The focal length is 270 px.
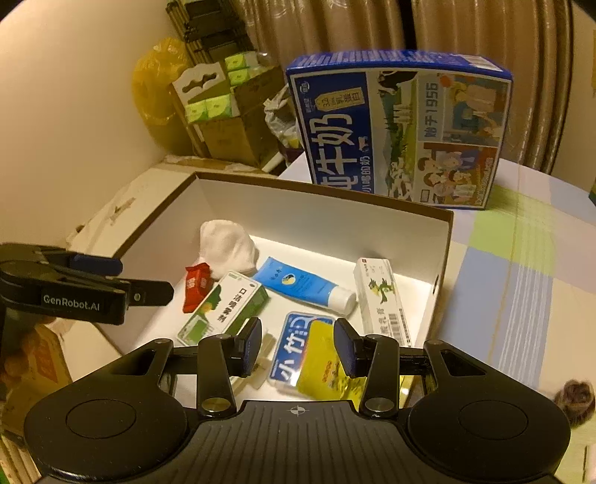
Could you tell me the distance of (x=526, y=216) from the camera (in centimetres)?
34.1

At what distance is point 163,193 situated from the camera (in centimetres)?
119.4

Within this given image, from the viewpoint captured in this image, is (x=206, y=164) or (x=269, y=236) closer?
(x=269, y=236)

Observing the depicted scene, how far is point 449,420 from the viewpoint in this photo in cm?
4.7

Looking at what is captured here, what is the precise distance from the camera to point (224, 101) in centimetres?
94.0

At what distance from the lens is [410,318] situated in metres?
0.292

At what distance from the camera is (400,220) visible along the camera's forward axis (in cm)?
26.6

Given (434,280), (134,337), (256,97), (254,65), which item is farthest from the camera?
(254,65)

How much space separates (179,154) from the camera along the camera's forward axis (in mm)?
1474

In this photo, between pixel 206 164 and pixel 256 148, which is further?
pixel 206 164

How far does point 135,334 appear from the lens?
33.4 cm

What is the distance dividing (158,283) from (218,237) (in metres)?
0.191

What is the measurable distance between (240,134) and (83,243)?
3.127 feet

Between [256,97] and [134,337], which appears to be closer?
[134,337]

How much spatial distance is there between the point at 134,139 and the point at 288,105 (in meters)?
0.929

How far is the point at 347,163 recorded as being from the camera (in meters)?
0.365

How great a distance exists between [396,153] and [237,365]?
1.101 feet

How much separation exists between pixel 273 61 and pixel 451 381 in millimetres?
1455

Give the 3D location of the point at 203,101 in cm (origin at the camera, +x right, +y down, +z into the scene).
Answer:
(-38.3, -63.8, 97.6)

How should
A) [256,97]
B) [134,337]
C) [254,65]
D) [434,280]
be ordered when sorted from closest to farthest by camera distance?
[434,280]
[134,337]
[256,97]
[254,65]

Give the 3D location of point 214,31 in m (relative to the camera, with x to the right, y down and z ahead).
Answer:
(-0.513, -1.396, 1.255)

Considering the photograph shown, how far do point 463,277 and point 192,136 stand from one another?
4.431ft

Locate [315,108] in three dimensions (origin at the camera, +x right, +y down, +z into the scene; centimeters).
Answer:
(2.3, -18.2, 30.8)
